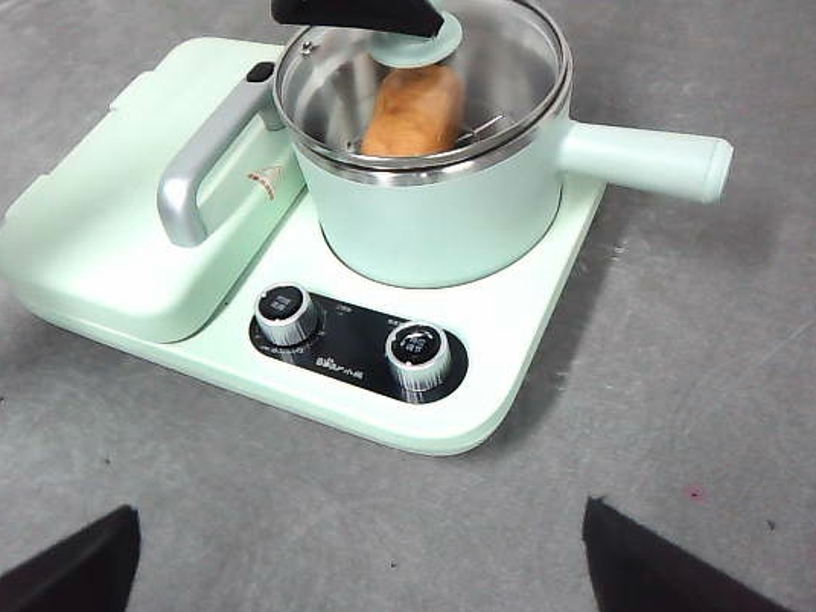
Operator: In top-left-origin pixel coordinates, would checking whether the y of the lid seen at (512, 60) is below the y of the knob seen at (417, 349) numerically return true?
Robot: Yes.
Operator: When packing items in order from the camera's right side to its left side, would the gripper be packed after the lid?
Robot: Yes.
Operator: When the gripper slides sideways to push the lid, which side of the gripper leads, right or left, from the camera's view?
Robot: Right.
